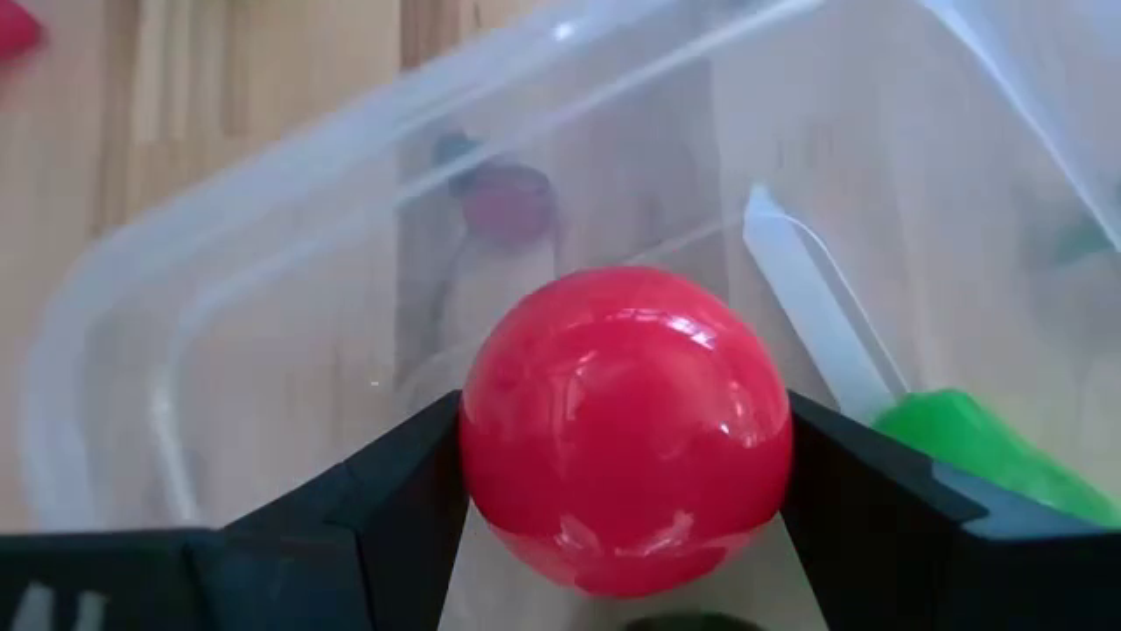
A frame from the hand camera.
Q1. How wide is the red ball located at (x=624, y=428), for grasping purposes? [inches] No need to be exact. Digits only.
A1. 2

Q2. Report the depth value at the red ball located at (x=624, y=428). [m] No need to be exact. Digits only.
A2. 0.08

